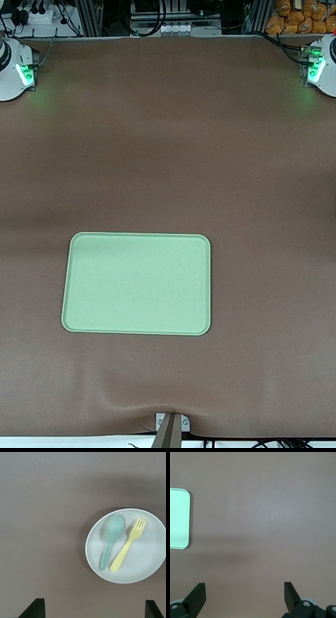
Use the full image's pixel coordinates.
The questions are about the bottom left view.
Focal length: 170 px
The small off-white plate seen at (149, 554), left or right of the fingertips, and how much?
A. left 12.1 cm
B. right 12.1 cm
B
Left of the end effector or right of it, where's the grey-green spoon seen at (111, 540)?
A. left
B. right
B
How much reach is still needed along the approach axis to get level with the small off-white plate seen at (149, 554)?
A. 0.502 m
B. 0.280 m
B
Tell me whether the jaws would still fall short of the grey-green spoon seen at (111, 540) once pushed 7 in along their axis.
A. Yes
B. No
A
